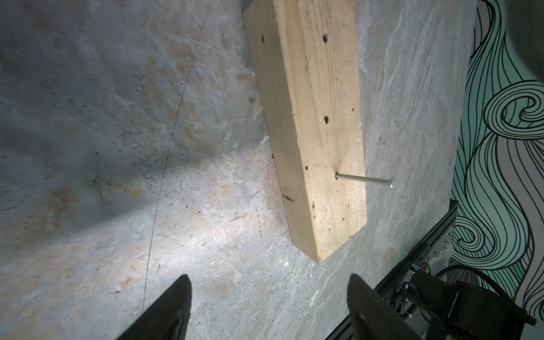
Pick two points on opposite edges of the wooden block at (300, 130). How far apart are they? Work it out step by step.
Physical span ≈ 8.6 cm
Endpoints: (268, 132), (361, 127)
Span in the image = √((361 − 268)² + (132 − 127)²) = 93 px
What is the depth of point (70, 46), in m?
0.099
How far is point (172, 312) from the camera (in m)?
0.076
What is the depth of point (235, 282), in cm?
17.8
